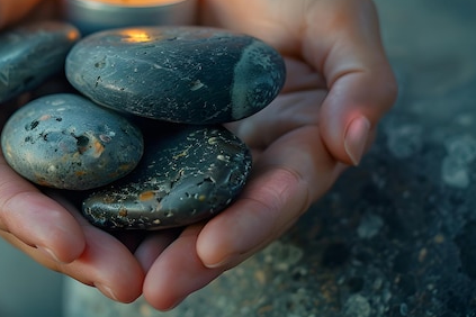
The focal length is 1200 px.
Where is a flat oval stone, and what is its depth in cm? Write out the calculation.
Position in the image: (178, 73)
Opposite edges: (65, 66), (284, 80)
Size in the image = sqrt((284 - 65)^2 + (80 - 66)^2) = 219 px
Actual size: about 5.3 cm
Distance = focal length * actual size / size in the image = 1200 * 5.3 / 219 = 29.0 cm
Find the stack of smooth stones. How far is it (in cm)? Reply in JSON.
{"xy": [127, 116], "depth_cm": 29.6}
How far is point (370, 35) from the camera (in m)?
0.308
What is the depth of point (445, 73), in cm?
35.9
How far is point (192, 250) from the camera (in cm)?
26.3
